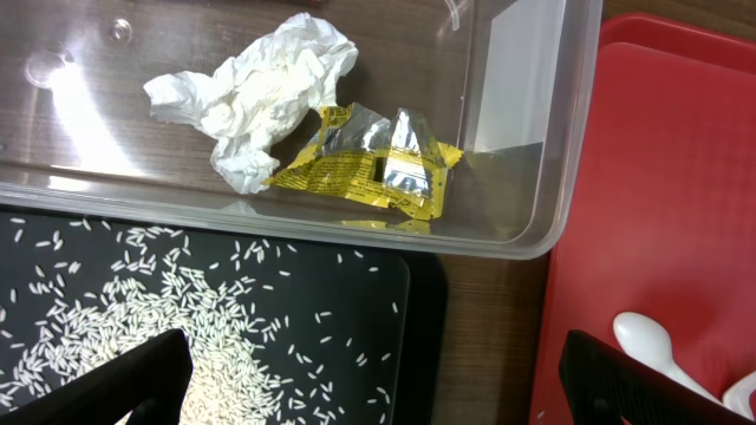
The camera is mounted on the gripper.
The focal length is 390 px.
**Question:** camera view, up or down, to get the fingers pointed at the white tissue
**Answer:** Up

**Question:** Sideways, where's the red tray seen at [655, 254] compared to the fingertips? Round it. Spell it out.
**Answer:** Twenty centimetres right

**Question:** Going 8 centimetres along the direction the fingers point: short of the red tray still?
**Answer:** Yes

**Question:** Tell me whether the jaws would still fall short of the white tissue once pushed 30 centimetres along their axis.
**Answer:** No

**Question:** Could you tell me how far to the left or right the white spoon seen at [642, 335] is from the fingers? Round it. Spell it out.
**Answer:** Nineteen centimetres right

